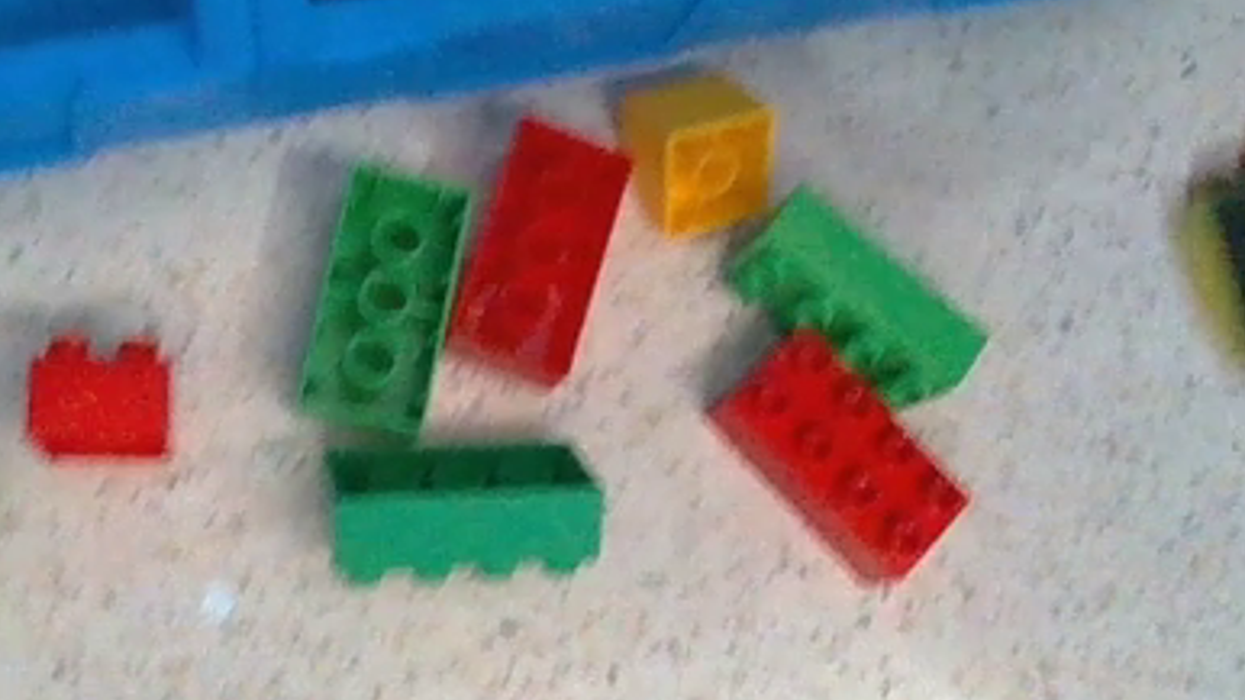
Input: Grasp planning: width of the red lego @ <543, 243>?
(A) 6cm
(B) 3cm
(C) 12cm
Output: (B) 3cm
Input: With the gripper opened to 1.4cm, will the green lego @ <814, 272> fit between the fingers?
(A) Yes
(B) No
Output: (B) No
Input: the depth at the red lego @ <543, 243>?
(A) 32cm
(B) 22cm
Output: (A) 32cm
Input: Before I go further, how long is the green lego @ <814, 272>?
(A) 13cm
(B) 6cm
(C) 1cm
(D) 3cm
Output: (B) 6cm
